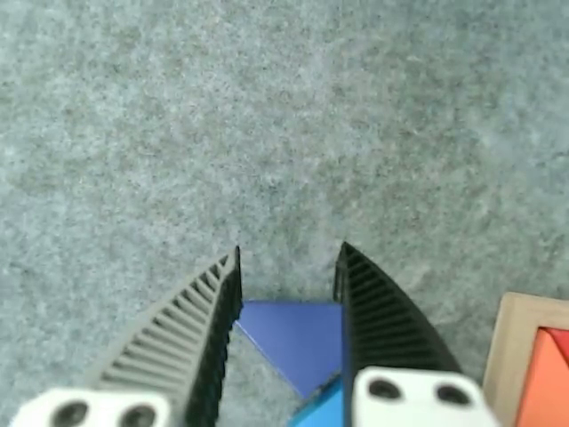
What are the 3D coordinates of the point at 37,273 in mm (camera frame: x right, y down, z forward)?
(-91, 22, 150)

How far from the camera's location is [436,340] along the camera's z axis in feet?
0.292

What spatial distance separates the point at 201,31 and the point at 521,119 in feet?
0.411

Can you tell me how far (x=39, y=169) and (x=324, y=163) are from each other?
4.13 inches

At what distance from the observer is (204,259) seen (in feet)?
0.496

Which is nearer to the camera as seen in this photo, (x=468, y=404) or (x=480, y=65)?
(x=468, y=404)

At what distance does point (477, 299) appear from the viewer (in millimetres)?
157

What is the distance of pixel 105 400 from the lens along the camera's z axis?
0.070 meters

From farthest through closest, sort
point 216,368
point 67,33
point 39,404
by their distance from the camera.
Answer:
point 67,33
point 216,368
point 39,404

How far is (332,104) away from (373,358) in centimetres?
9.8

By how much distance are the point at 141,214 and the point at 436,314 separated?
118 millimetres

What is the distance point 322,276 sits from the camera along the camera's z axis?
154 millimetres

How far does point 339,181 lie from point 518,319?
0.085 m

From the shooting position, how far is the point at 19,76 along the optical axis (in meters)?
0.146

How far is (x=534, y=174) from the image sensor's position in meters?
0.156

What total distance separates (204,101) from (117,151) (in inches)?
1.45

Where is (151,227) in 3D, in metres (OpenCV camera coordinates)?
(-0.049, 0.005, 0.149)

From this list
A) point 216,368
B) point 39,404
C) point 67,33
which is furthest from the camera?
point 67,33

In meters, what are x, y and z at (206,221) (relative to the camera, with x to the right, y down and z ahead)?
(-0.028, 0.003, 0.150)

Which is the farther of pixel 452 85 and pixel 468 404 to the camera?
pixel 452 85

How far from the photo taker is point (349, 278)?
0.112m

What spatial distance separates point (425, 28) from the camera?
151 millimetres

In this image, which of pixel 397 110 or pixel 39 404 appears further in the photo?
pixel 397 110
